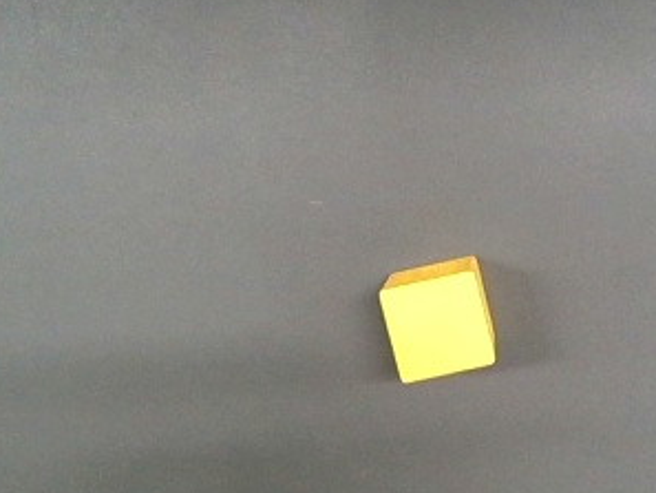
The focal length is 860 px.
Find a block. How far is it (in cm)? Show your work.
Location: (438, 321)
Edges: (387, 332), (488, 309)
Apparent size = √((488 - 387)² + (332 - 309)²) = 104 px
Real size ≈ 5.2 cm
Distance from the camera = focal length × real size / apparent size = 860 × 5.2 / 104 = 43.0 cm
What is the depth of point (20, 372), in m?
0.493
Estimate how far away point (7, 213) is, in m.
0.480
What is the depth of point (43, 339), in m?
0.490
